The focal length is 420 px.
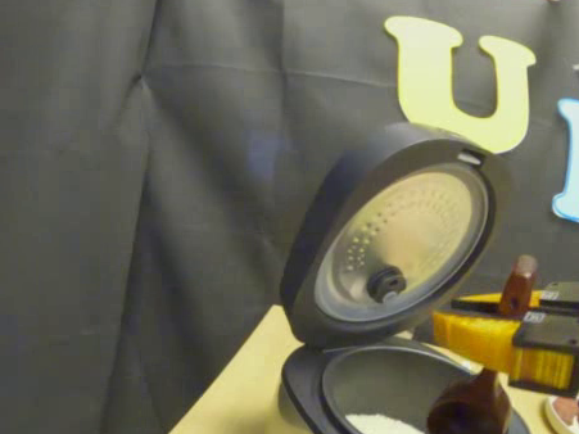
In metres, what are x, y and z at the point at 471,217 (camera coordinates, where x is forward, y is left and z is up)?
(0.443, -0.214, 0.006)

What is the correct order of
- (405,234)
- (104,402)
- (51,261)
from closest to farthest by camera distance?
(405,234), (51,261), (104,402)

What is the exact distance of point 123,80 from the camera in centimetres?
78.8

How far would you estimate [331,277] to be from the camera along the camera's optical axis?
408 mm

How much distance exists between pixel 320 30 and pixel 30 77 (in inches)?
25.12

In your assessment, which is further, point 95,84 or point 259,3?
point 259,3

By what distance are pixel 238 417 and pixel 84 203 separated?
534 mm

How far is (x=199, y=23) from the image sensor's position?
34.15 inches

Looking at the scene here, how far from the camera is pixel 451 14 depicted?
0.824 m

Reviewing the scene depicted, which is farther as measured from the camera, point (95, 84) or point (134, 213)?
point (134, 213)

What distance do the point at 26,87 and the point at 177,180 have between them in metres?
0.416

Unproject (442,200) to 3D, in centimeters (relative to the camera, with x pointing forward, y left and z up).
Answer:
(41.3, -16.3, 2.3)

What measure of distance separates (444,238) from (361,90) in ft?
1.790

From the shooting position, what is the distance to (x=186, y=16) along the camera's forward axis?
0.862 metres

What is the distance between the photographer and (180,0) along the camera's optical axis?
85.8 centimetres

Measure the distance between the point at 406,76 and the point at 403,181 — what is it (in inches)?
24.61

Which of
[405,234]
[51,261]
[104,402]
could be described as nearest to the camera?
[405,234]

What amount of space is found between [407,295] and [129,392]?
2.734 ft

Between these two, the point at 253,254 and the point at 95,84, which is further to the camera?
the point at 253,254

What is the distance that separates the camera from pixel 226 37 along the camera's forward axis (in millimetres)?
875

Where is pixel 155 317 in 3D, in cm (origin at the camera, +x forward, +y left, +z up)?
(95.9, 33.0, -28.8)

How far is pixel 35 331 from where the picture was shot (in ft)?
2.043

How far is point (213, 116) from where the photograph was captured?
89.5cm
